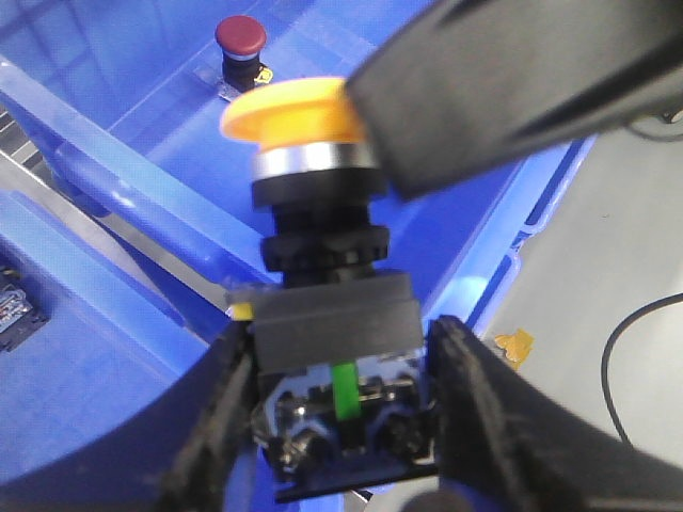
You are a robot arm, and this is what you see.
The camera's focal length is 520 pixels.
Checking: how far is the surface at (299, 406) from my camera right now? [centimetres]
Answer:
10.4 centimetres
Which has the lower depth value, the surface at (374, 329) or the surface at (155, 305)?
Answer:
The surface at (374, 329)
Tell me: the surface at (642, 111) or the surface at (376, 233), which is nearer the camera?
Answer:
The surface at (642, 111)
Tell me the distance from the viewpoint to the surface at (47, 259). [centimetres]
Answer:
24.6 centimetres
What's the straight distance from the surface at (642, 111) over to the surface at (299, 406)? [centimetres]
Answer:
8.2 centimetres
